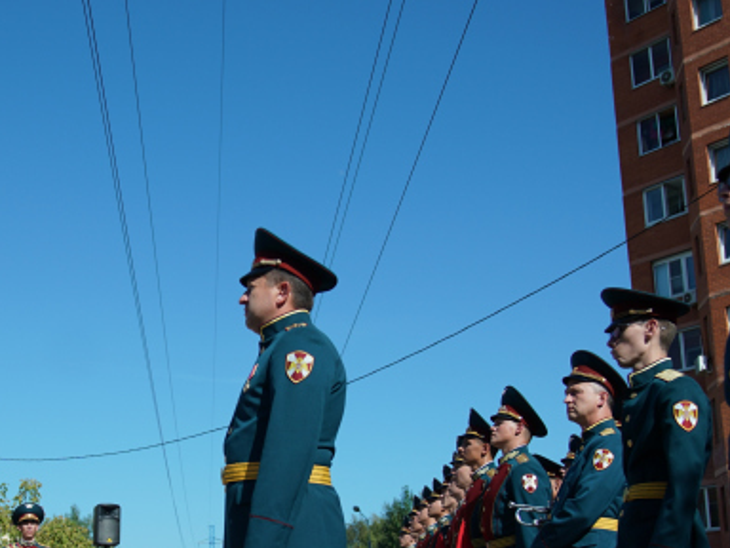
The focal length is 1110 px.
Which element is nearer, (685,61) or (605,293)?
(605,293)

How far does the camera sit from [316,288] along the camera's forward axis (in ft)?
17.5

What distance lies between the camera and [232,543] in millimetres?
4692

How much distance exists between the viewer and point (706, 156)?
115 feet

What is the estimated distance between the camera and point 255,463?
473 cm

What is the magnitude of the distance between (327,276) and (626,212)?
34.4 metres

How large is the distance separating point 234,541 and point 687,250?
33.6 metres

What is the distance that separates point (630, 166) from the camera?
127ft

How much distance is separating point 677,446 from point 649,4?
36399 mm

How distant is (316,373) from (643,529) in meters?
1.57

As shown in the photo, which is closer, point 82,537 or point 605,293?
point 605,293

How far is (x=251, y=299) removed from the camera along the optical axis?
5176 mm

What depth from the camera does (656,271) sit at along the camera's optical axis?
3733cm

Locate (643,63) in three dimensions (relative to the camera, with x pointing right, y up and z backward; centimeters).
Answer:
(926, 703, -3900)

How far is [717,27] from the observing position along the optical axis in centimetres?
3541

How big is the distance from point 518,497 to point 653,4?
34.5m

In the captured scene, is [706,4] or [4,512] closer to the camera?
[4,512]

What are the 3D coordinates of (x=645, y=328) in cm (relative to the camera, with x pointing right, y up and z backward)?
(138, -27, -571)

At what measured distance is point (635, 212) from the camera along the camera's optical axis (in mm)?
38242

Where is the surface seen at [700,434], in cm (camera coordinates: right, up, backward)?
(147, -71, -506)

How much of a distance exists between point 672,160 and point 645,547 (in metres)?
33.9

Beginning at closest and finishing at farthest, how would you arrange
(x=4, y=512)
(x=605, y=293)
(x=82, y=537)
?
(x=605, y=293)
(x=4, y=512)
(x=82, y=537)

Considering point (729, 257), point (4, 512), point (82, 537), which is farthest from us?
point (729, 257)
